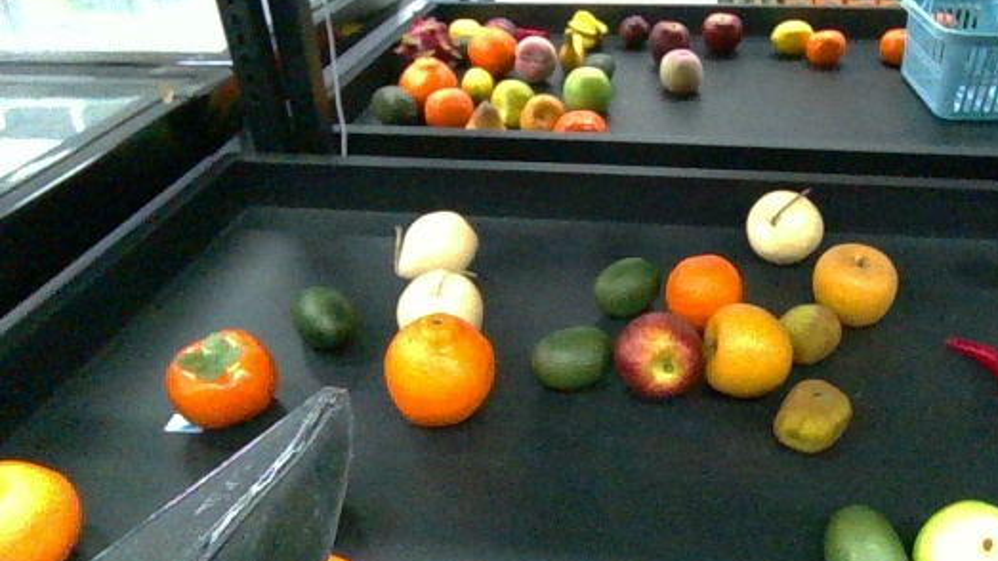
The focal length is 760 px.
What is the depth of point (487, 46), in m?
1.568
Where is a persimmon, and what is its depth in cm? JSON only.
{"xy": [222, 374], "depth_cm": 64.9}
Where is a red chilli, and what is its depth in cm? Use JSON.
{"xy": [993, 361], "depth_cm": 73.0}
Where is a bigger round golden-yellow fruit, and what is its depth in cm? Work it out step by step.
Position in the image: (855, 283)
Opposite edges: (813, 285), (897, 285)
Apparent size = 897 - 813 = 84 px
Real size ≈ 8.5 cm
Depth = focal length · real size / apparent size = 760 · 8.5 / 84 = 76.9 cm
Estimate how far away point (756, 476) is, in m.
0.634
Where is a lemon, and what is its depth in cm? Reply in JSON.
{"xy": [790, 37], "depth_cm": 158.1}
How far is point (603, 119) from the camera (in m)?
1.315
